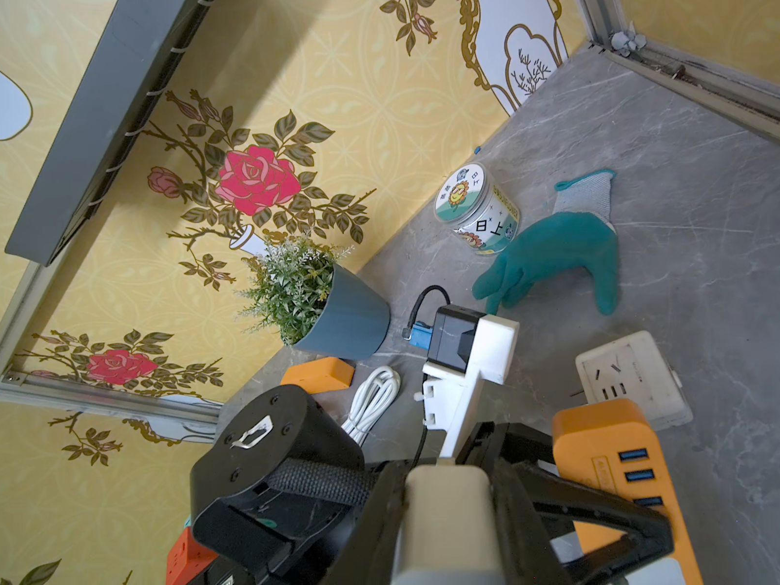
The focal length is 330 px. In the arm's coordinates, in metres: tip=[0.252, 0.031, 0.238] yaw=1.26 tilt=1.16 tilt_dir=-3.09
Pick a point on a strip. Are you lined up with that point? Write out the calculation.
Strip: at (607, 446)
Going straight down, the gripper lands at: (547, 495)
Error right in the image ≈ 0.025 m
Error up in the image ≈ 0.018 m
Image right, in the arm's axes = (cos(yaw), sin(yaw)) = (cos(1.26), sin(1.26)) = (0.306, 0.952)
Image up, in the arm's axes = (-sin(yaw), cos(yaw)) = (-0.952, 0.306)
Move = error right × image right + error up × image up = 0.025 × (0.306, 0.952) + 0.018 × (-0.952, 0.306) = (-0.009, 0.029) m
Goal = tip + move = (0.252, 0.031) + (-0.009, 0.029) = (0.243, 0.060) m
Distance to move = √((-0.009)² + 0.029²) = 0.030 m
Lined up (within 0.02 m)? 0.030 ≥ 0.02, so no
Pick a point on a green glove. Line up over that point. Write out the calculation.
Green glove: at (555, 253)
Going straight down, the gripper lands at: (547, 495)
Error right in the image ≈ -0.009 m (measured in the arm's xy plane; from this camera angle, the point appears right of the landing spot)
Error up in the image ≈ 0.211 m
Image right, in the arm's axes = (cos(yaw), sin(yaw)) = (cos(1.26), sin(1.26)) = (0.306, 0.952)
Image up, in the arm's axes = (-sin(yaw), cos(yaw)) = (-0.952, 0.306)
Move = error right × image right + error up × image up = -0.009 × (0.306, 0.952) + 0.211 × (-0.952, 0.306) = (-0.204, 0.056) m
Goal = tip + move = (0.252, 0.031) + (-0.204, 0.056) = (0.048, 0.087) m
Distance to move = √((-0.204)² + 0.056²) = 0.212 m
Lined up to begin with (within 0.02 m)? 0.212 ≥ 0.02, so no
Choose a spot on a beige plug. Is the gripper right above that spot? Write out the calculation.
Beige plug: at (449, 527)
Going straight down, the gripper lands at: (547, 495)
Error right in the image ≈ 0.013 m (measured in the arm's xy plane; from this camera angle, the point appears left of the landing spot)
Error up in the image ≈ -0.009 m
Image right, in the arm's axes = (cos(yaw), sin(yaw)) = (cos(1.26), sin(1.26)) = (0.306, 0.952)
Image up, in the arm's axes = (-sin(yaw), cos(yaw)) = (-0.952, 0.306)
Move = error right × image right + error up × image up = 0.013 × (0.306, 0.952) + (-0.009) × (-0.952, 0.306) = (0.013, 0.010) m
Goal = tip + move = (0.252, 0.031) + (0.013, 0.010) = (0.265, 0.041) m
Distance to move = √(0.013² + 0.010²) = 0.016 m
Lined up (within 0.02 m)? 0.016 < 0.02, so yes
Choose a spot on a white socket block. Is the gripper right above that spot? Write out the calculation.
White socket block: at (632, 384)
Going straight down, the gripper lands at: (547, 495)
Error right in the image ≈ 0.028 m
Error up in the image ≈ 0.068 m
Image right, in the arm's axes = (cos(yaw), sin(yaw)) = (cos(1.26), sin(1.26)) = (0.306, 0.952)
Image up, in the arm's axes = (-sin(yaw), cos(yaw)) = (-0.952, 0.306)
Move = error right × image right + error up × image up = 0.028 × (0.306, 0.952) + 0.068 × (-0.952, 0.306) = (-0.056, 0.047) m
Goal = tip + move = (0.252, 0.031) + (-0.056, 0.047) = (0.196, 0.078) m
Distance to move = √((-0.056)² + 0.047²) = 0.073 m
Lined up (within 0.02 m)? 0.073 ≥ 0.02, so no
